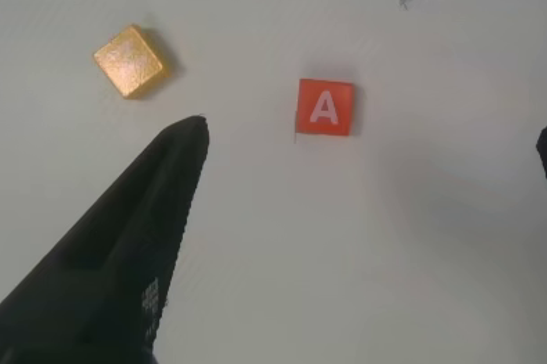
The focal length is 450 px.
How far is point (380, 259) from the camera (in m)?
0.270
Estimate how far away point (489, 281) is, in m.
0.273
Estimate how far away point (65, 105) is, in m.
0.256
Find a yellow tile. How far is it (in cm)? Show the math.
Pixel: (126, 58)
Edge pixels: (113, 39), (148, 88)
Size in the image = √((148 − 113)² + (88 − 39)²) = 60 px
Actual size ≈ 3.2 cm
Distance from the camera = focal length × actual size ÷ size in the image = 450 × 3.2 ÷ 60 = 24.0 cm
